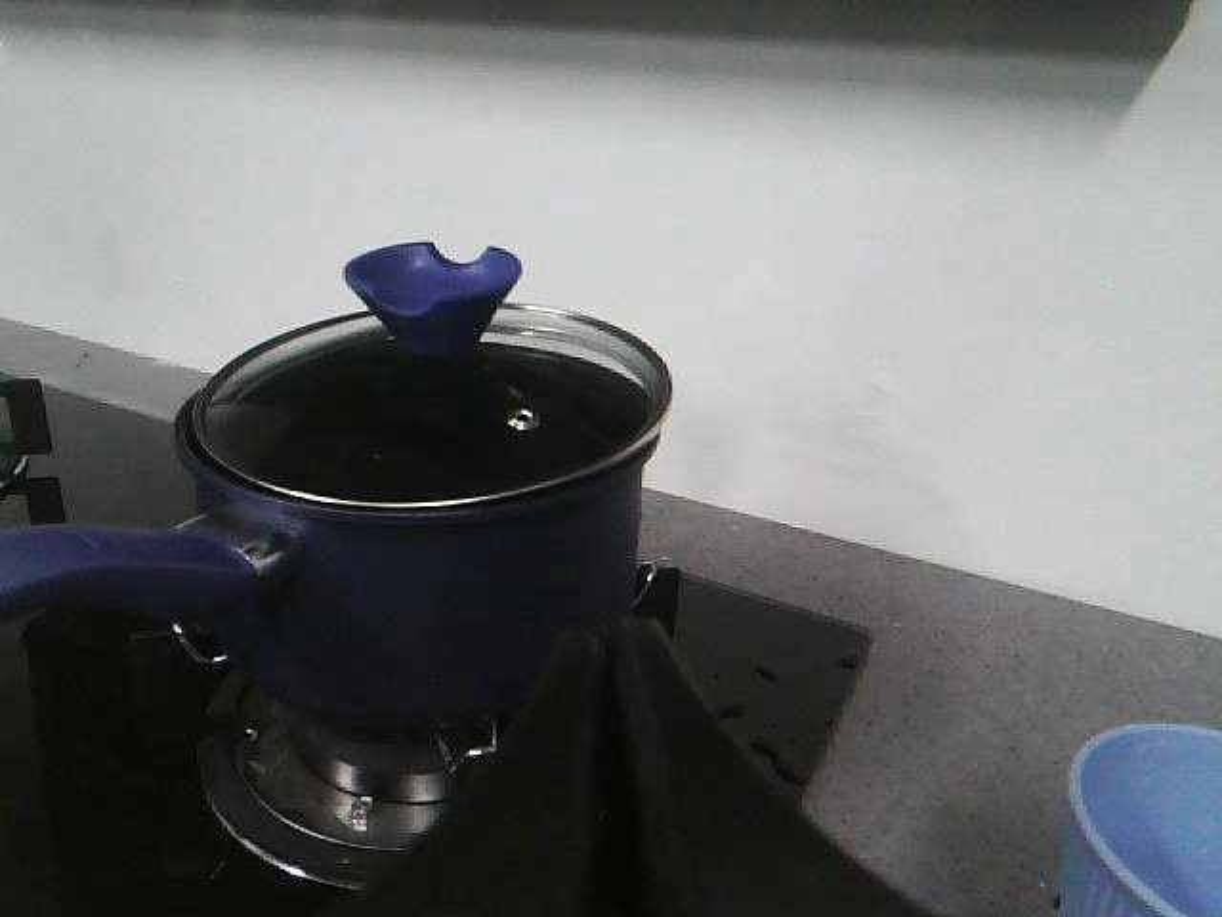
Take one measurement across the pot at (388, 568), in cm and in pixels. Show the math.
Physical size ≈ 15.9 cm
Edges: (232, 362), (503, 710)
Size in the image = √((503 − 232)² + (710 − 362)²) = 441 px
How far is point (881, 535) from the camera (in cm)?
57.9
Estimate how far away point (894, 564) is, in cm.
56.2
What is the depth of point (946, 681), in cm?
46.0
